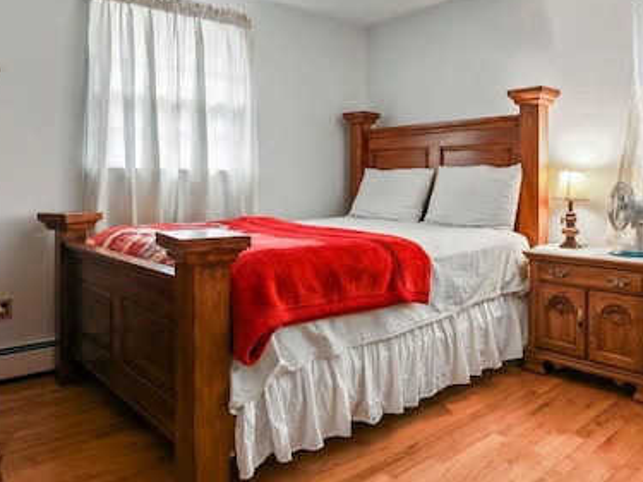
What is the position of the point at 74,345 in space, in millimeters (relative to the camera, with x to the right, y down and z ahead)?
(-1325, 553, 2886)

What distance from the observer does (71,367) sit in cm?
293

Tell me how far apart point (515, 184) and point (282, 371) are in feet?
6.71

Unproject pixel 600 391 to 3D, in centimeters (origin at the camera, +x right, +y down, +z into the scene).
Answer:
(144, 77, 265)

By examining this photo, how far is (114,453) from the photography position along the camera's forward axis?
2.18 meters

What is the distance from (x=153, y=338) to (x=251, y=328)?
0.53 meters

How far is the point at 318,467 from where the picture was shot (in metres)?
2.03

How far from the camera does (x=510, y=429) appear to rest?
2.28 metres

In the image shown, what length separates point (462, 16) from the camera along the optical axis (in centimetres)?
372

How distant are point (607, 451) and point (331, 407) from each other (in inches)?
44.0

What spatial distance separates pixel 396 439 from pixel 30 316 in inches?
85.9

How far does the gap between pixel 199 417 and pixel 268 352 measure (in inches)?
11.5

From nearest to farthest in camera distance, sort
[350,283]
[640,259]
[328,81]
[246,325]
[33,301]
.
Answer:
[246,325] < [350,283] < [640,259] < [33,301] < [328,81]

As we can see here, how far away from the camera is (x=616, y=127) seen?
2.95 metres

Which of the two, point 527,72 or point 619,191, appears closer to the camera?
point 619,191

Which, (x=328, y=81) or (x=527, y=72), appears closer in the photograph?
(x=527, y=72)

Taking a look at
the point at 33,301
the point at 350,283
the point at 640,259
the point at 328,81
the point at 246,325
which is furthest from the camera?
the point at 328,81

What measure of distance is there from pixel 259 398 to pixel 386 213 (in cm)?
212

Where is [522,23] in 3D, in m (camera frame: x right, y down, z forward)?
(1.37, -1.49, 3.36)

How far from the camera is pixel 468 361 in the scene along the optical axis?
2665 mm

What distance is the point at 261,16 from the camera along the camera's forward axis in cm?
379

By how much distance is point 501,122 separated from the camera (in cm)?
334

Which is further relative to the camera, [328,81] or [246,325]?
[328,81]
